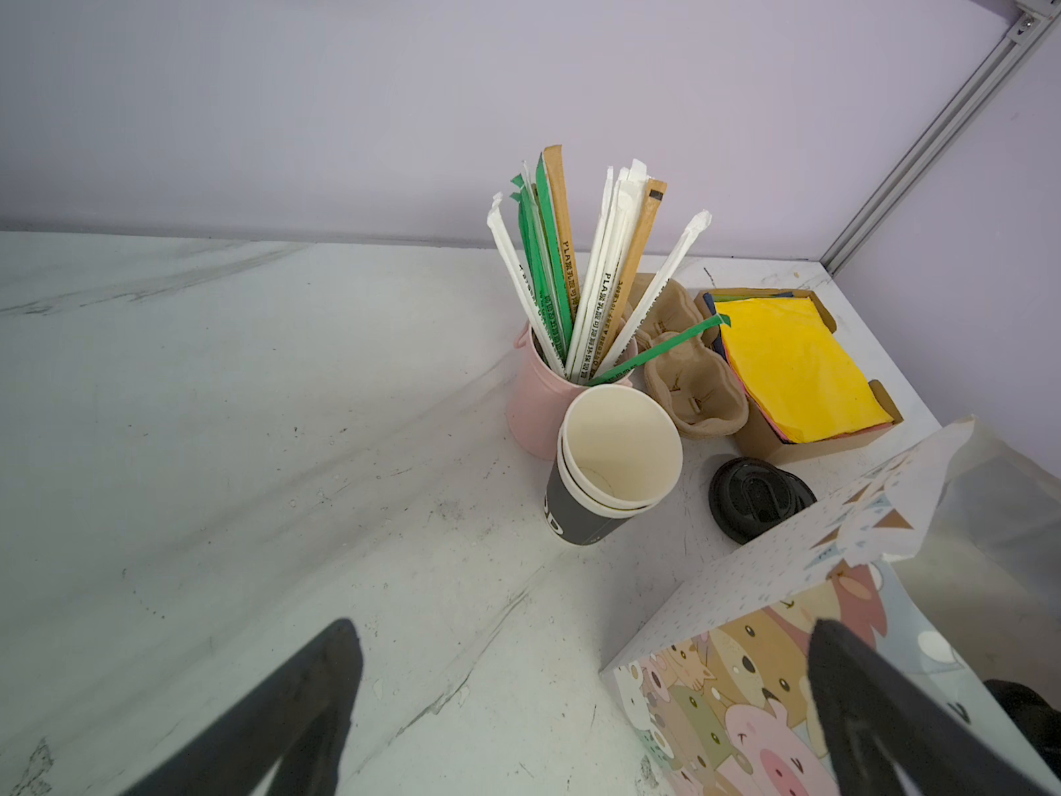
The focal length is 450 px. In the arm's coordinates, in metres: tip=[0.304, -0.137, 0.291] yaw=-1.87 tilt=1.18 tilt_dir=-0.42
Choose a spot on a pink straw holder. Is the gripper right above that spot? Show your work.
Pink straw holder: at (530, 406)
Where the gripper would land: (471, 742)
Offset right in the picture ≈ 0.007 m
Offset up in the picture ≈ 0.215 m
Picture right, in the arm's axes = (cos(yaw), sin(yaw)) = (cos(-1.87), sin(-1.87)) = (-0.295, -0.956)
Picture up, in the arm's axes = (-sin(yaw), cos(yaw)) = (0.956, -0.295)
Move = offset right × picture right + offset up × picture up = 0.007 × (-0.295, -0.956) + 0.215 × (0.956, -0.295) = (0.203, -0.070) m
Target = tip + move = (0.304, -0.137) + (0.203, -0.070) = (0.507, -0.207) m
Length of the move = √(0.203² + (-0.070)²) = 0.215 m
Lined up (within 0.02 m)? 0.215 ≥ 0.02, so no
